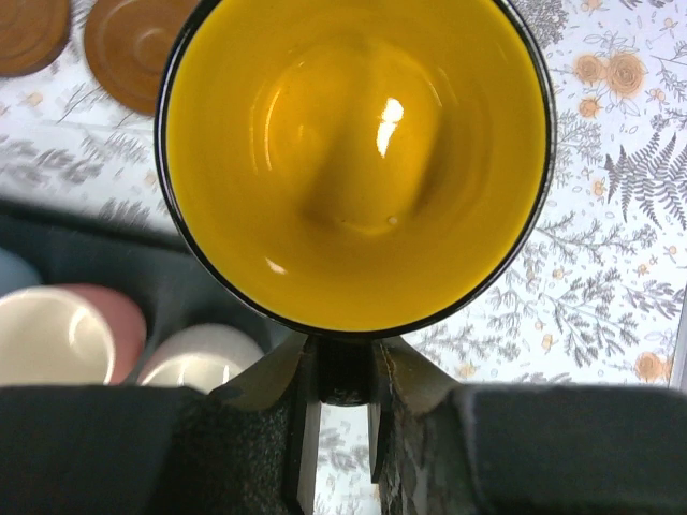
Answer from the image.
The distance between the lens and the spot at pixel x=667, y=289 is 43 centimeters.
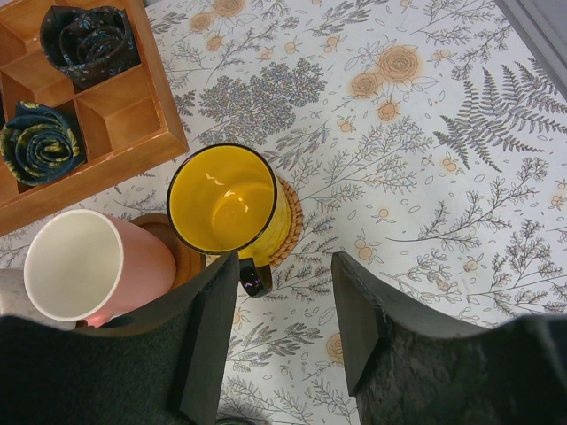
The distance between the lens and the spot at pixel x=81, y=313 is 25 centimeters.
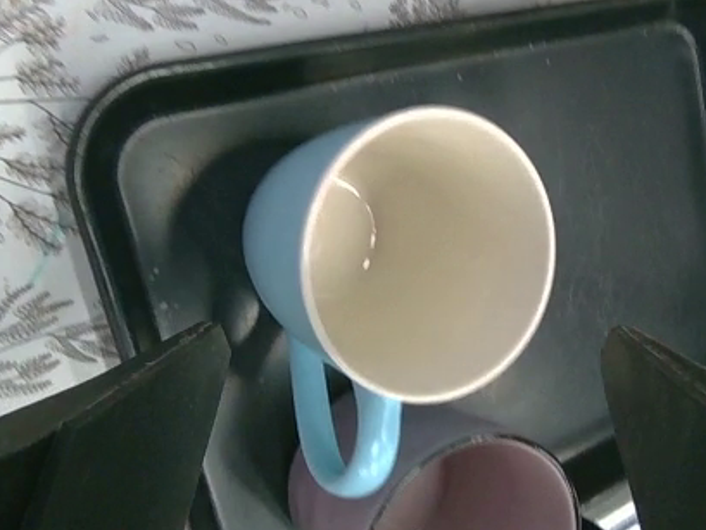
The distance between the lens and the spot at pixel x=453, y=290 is 23 centimeters.
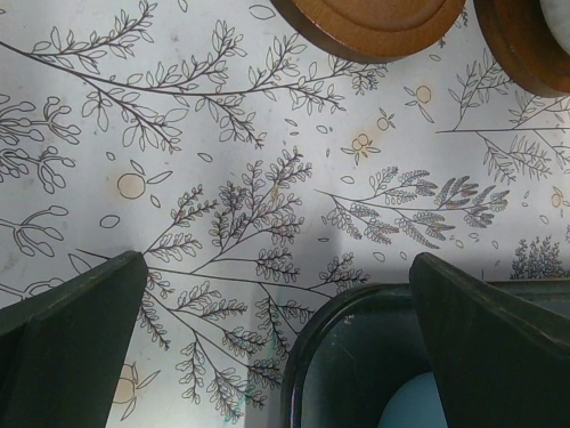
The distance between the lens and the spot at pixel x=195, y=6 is 16 centimeters.
